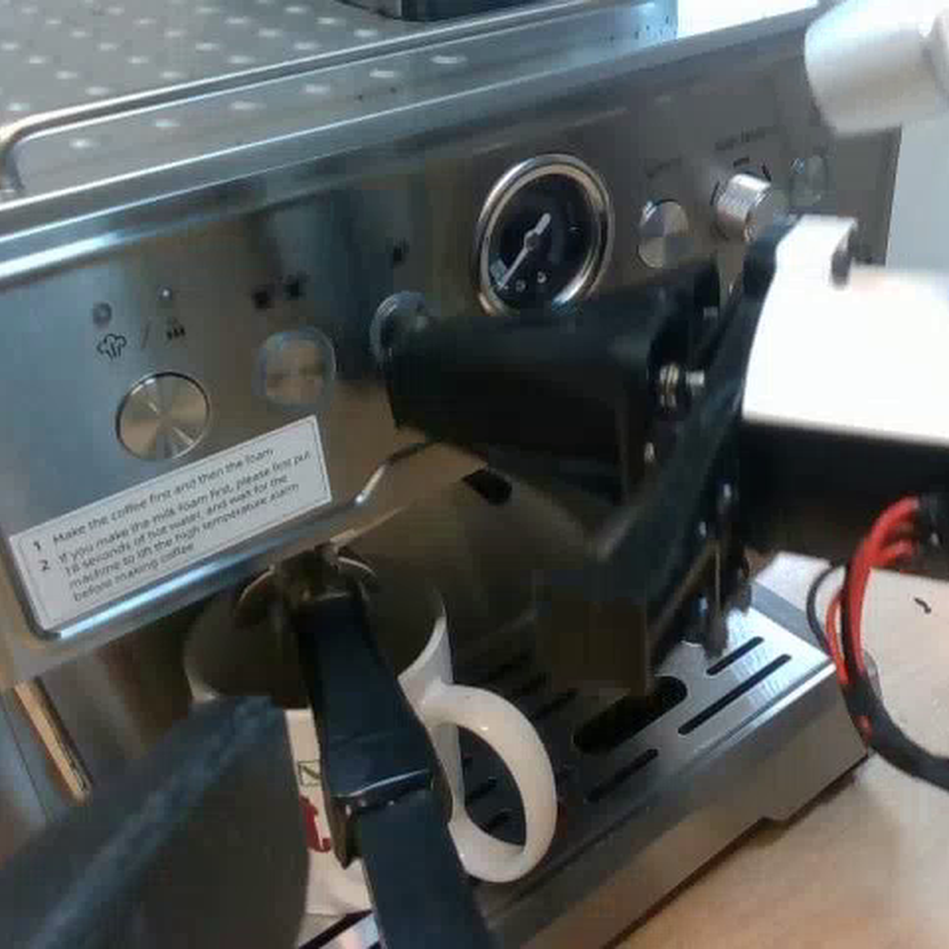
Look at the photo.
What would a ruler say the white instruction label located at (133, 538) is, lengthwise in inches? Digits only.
2.7

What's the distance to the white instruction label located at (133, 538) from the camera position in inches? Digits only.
10.1

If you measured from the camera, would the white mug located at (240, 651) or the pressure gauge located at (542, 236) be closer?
pressure gauge

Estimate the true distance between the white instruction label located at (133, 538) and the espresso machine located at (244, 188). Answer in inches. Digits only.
3.1

